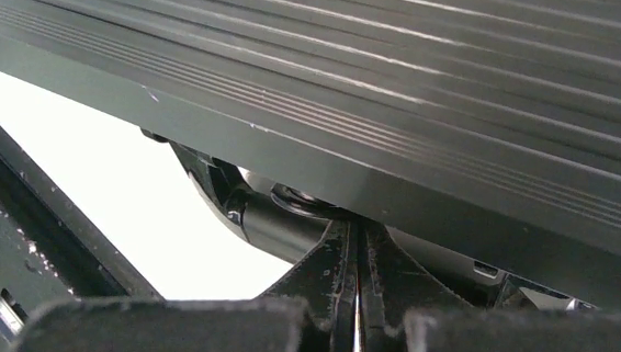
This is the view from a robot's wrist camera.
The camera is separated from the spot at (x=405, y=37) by 81 mm.
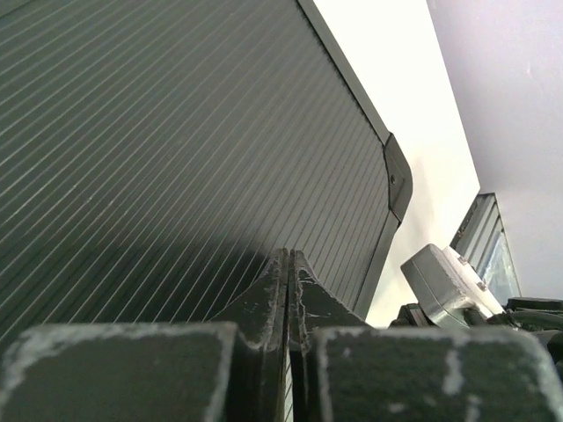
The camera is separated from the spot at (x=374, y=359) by 32 mm.
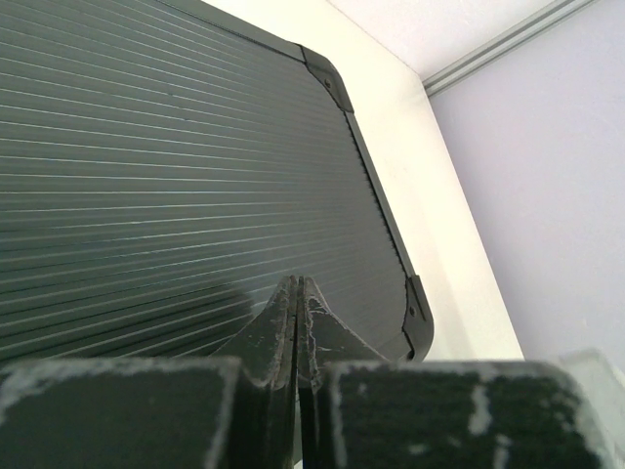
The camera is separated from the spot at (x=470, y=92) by 859 mm.
